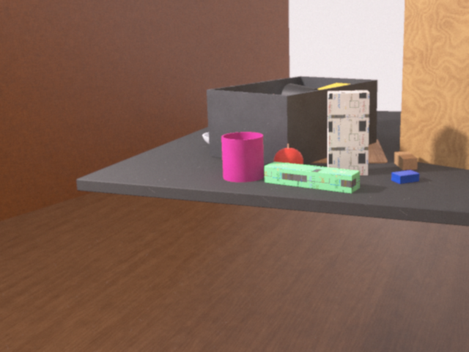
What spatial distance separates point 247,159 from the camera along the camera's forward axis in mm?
1315

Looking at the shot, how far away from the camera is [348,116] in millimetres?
1317

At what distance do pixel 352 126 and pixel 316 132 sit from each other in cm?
15.6

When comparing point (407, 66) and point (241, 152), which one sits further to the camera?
point (407, 66)

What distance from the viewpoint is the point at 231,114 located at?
1.499m

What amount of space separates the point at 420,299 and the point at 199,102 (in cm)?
333.8

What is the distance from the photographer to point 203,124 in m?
5.745

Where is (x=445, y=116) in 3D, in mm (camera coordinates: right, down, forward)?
(474, -132, 1376)

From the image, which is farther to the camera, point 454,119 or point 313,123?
point 313,123

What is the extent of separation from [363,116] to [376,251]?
86.46 inches

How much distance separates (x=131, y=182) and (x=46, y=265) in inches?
86.69

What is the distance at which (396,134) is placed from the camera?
1782 mm

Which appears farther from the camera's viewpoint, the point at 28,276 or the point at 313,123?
the point at 28,276

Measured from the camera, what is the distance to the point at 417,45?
1.390m

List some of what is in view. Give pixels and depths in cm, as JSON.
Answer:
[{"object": "block", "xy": [405, 177], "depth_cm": 126.7}, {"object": "box", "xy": [405, 160], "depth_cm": 137.1}]

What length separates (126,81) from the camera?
4906 millimetres

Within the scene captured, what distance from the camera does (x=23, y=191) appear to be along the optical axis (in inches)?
167.66

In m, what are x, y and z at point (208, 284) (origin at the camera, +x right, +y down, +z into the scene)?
(-0.129, 0.536, 3.040)
